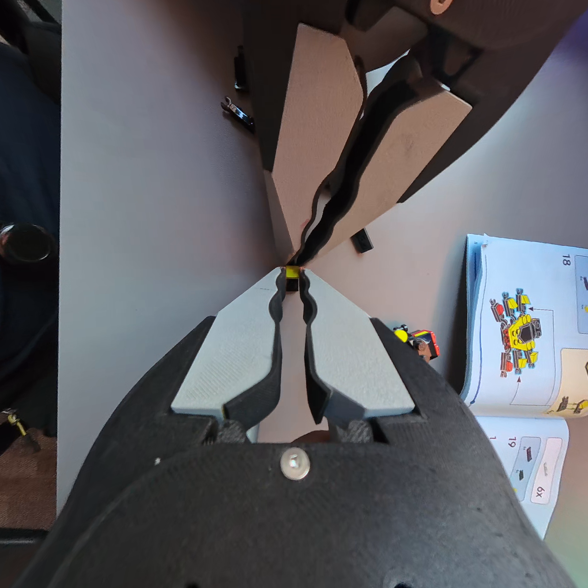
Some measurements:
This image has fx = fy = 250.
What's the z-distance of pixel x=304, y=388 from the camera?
Roughly 16.7 cm.
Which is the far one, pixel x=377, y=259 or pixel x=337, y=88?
Pixel x=377, y=259.
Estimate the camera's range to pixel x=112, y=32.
Roughly 13.5 cm.
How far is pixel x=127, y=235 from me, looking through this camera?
Roughly 14.6 cm.
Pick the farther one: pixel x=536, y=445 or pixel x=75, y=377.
Pixel x=536, y=445.
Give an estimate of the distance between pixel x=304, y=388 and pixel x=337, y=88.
Roughly 15.7 cm.
